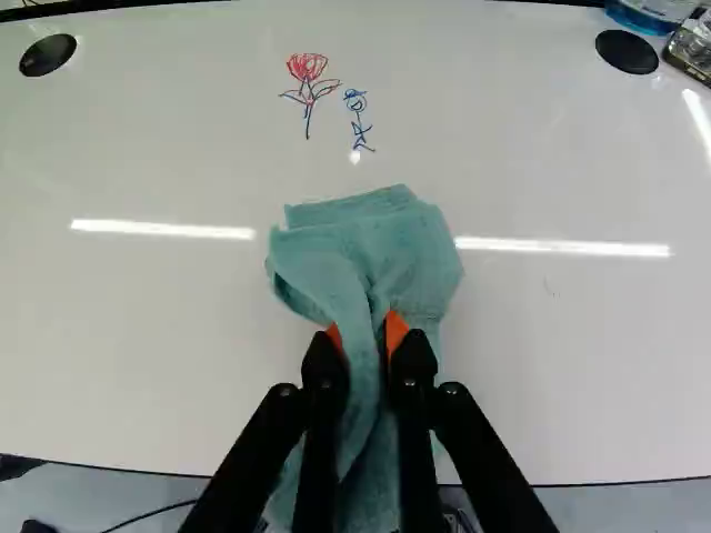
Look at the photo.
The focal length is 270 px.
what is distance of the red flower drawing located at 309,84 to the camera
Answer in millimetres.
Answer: 333 mm
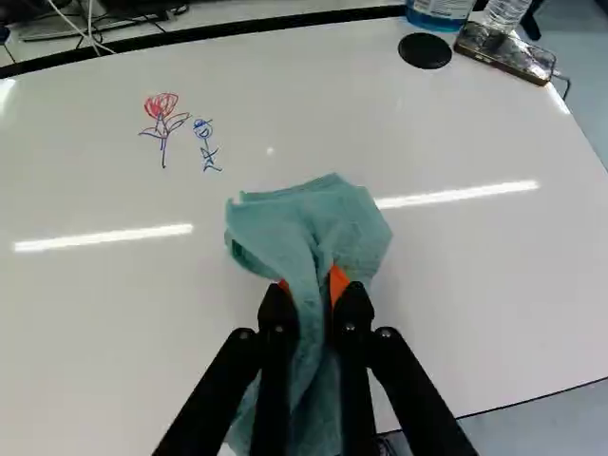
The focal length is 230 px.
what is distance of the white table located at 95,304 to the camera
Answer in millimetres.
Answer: 256 mm
